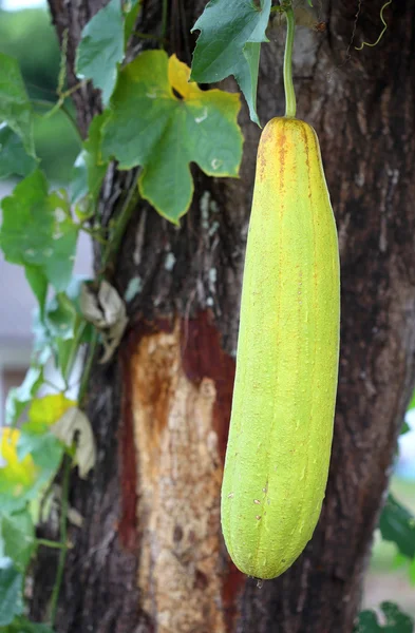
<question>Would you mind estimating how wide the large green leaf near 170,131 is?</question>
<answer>11.9 centimeters</answer>
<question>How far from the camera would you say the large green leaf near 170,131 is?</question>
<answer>99.5 centimeters</answer>
